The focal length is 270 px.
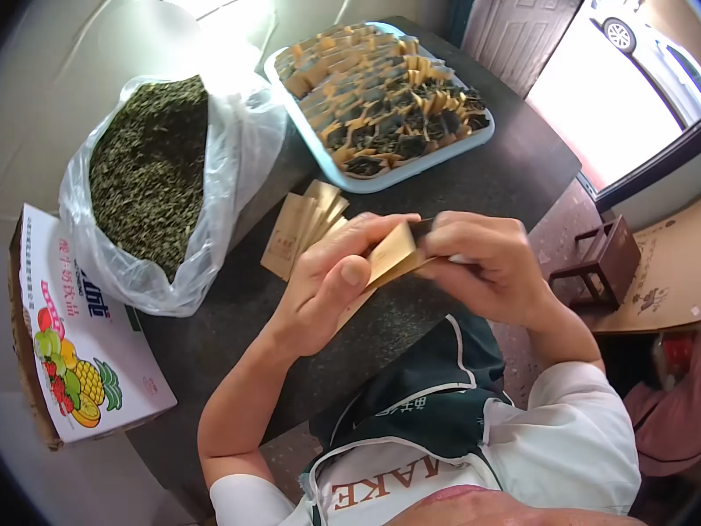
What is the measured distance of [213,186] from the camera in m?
0.244

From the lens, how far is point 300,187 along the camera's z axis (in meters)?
0.383

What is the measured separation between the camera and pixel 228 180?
24.7 centimetres

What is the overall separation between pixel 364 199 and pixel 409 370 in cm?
28.0

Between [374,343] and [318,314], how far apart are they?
198mm

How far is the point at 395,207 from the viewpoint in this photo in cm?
37.8

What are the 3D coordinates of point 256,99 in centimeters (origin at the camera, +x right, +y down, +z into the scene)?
(-11.3, -19.1, 26.1)

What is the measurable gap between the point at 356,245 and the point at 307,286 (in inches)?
1.77

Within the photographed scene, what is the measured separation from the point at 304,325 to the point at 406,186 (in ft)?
0.930

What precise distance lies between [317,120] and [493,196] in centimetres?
28.8

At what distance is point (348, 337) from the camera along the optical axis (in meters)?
0.349

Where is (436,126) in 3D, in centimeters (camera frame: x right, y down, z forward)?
(10.2, -16.3, 28.1)

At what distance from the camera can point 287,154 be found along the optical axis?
0.326 metres

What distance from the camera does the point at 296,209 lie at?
368 millimetres

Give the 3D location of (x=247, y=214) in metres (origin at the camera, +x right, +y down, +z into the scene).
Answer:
(-0.127, -0.058, 0.308)

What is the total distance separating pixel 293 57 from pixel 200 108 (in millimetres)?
169

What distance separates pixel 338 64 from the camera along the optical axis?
1.050 ft

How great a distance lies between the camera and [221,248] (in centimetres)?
25.3
